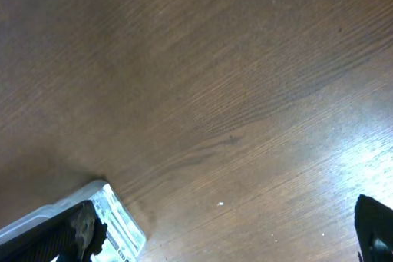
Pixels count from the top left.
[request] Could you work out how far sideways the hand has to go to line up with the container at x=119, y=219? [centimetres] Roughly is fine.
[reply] Probably 12 centimetres left.
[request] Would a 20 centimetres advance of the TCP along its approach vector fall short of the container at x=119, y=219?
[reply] nope
